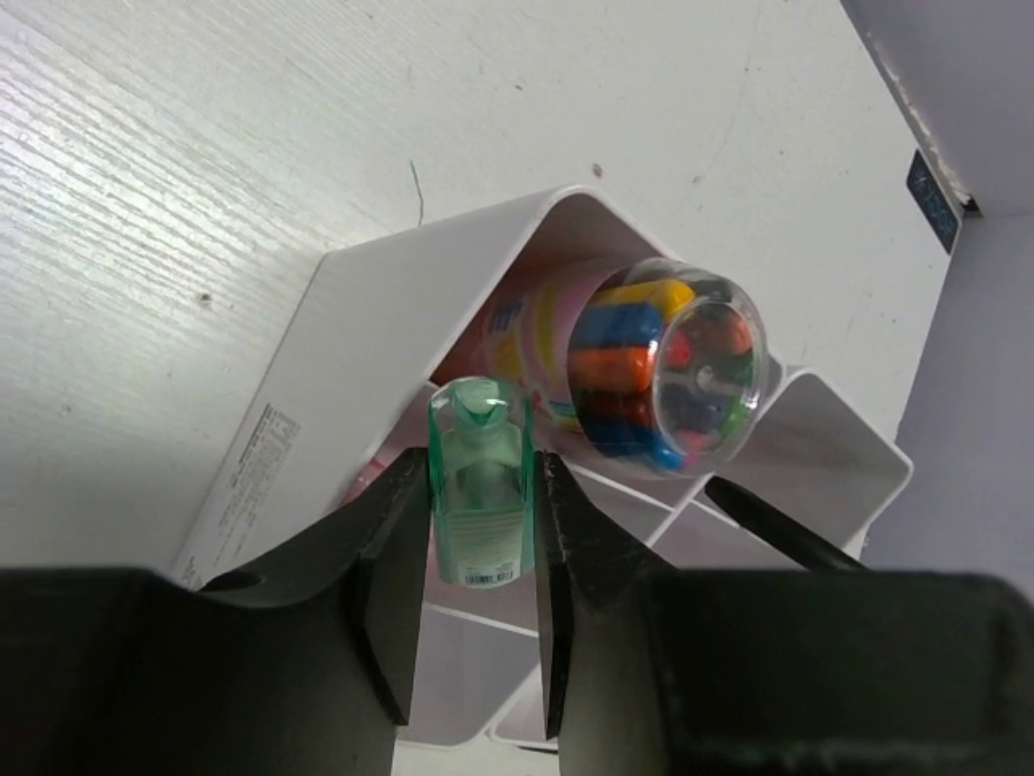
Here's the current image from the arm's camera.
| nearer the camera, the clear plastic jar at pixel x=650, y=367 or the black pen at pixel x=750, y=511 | The clear plastic jar |
